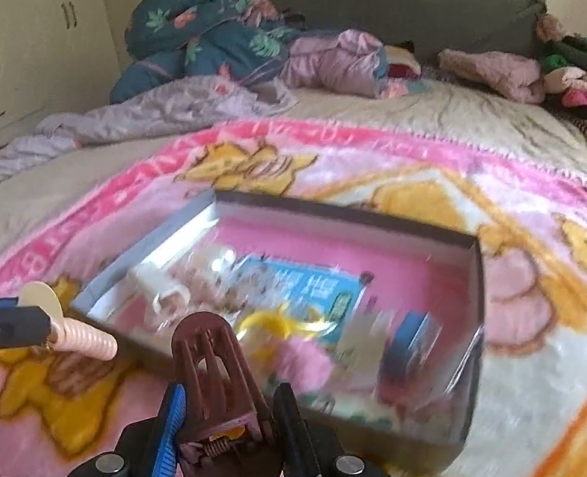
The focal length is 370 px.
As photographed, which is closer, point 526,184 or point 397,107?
point 526,184

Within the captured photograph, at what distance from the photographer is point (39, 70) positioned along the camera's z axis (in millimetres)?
1866

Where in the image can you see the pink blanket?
[562, 365]

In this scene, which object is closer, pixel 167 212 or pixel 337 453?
pixel 337 453

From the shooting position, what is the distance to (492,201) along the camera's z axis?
47.8 centimetres

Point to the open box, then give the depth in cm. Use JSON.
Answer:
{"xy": [474, 293], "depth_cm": 28.5}

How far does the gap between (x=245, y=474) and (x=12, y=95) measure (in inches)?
101.55

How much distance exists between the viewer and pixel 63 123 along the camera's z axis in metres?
0.957

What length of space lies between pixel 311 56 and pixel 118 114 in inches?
26.91

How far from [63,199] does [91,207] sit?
0.187m

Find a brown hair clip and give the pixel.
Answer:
(217, 383)

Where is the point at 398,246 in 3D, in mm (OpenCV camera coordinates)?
(107, 6, 366)

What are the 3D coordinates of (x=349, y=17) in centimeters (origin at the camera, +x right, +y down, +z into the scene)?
(34.5, -119.5, 171.5)

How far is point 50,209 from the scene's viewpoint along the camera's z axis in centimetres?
56.7

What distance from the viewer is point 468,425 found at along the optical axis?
167 mm

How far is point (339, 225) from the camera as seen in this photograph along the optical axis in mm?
387

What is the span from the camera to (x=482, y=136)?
2.623 ft

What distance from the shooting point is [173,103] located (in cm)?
97.1

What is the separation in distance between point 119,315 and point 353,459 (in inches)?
11.07

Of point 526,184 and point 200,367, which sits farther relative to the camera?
point 526,184
